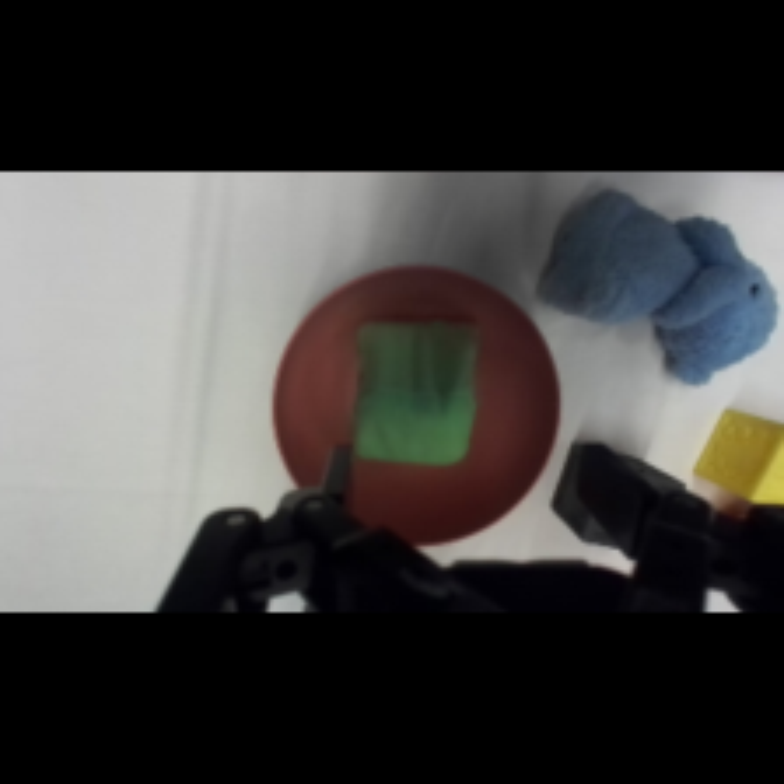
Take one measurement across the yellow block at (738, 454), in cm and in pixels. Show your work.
True size ≈ 6.4 cm
Opposite edges: (738, 411), (738, 498)
Size in pixels = 498 − 411 = 87 px
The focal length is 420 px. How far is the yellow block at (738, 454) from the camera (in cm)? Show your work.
Distance from the camera = focal length × true size / size in pixels = 420 × 6.4 / 87 = 30.9 cm
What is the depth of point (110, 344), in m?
0.302
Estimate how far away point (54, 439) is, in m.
0.314
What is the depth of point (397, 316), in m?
0.286
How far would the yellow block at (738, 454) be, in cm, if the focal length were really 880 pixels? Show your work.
Distance from the camera = focal length × true size / size in pixels = 880 × 6.4 / 87 = 64.7 cm
